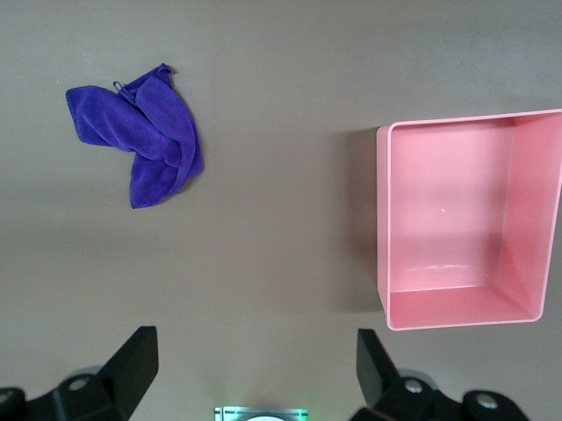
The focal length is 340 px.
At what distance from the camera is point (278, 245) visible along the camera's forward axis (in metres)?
0.61

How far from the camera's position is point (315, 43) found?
515 millimetres

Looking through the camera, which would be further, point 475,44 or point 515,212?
point 515,212

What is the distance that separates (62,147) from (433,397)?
643mm

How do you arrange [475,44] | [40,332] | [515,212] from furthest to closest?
[40,332]
[515,212]
[475,44]

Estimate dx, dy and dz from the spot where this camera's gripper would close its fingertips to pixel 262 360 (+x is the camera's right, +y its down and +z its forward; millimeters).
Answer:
(-30, 238, 515)

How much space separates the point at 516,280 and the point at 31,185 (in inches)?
33.61

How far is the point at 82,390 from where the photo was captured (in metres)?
0.10

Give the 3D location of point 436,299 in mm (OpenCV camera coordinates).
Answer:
(270, 154, 594)

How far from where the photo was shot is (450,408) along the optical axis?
0.332 ft

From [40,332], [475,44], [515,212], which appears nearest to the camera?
[475,44]

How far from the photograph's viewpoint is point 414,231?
0.59 meters

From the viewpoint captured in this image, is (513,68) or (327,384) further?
(327,384)

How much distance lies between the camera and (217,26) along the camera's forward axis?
1.675 ft

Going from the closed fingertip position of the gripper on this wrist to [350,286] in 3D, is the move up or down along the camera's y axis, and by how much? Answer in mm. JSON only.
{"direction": "down", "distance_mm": 79}

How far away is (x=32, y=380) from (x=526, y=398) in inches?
40.13

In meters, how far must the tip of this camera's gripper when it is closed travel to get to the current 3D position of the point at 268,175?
0.43

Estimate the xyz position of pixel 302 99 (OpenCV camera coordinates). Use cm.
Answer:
(3.1, -17.8, 53.8)

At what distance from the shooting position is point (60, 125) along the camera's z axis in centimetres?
55.4

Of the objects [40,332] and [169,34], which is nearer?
[169,34]

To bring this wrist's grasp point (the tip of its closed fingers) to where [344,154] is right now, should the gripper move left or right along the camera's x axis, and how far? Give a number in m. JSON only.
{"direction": "right", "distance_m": 0.112}

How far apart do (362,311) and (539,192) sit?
35.1cm

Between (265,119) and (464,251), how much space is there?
0.42m

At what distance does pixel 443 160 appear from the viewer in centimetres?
55.9

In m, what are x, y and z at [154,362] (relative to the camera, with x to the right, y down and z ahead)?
(-0.056, 0.065, 0.146)

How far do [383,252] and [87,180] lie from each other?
51.2cm

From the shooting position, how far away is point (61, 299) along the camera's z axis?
644 millimetres
